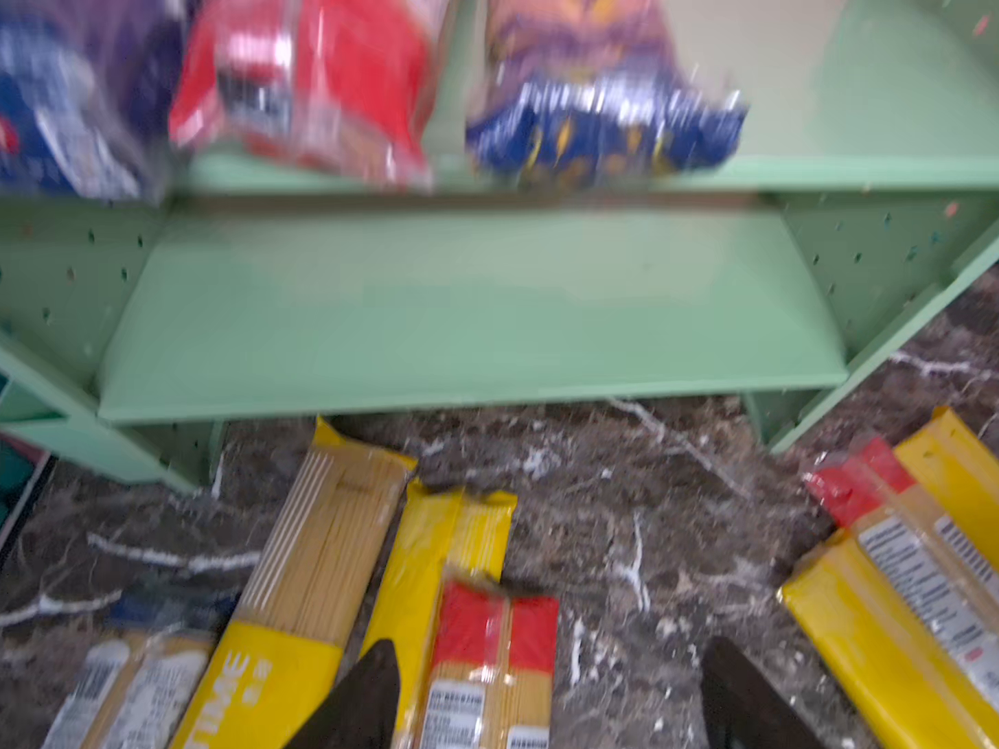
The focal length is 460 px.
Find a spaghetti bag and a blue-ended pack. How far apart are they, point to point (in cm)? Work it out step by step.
Spaghetti bag: at (590, 110), depth ≈ 13.8 cm
Blue-ended pack: at (36, 84), depth ≈ 12.0 cm
Gap across the image ≈ 14.5 cm
Depth gap = 13.8 - 12.0 = 1.8 cm
Distance = √(gap across the image² + depth gap²) = √(14.5² + 1.8²) = 14.6 cm
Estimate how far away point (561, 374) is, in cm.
30.8
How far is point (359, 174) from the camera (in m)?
0.137
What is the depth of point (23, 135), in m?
0.128
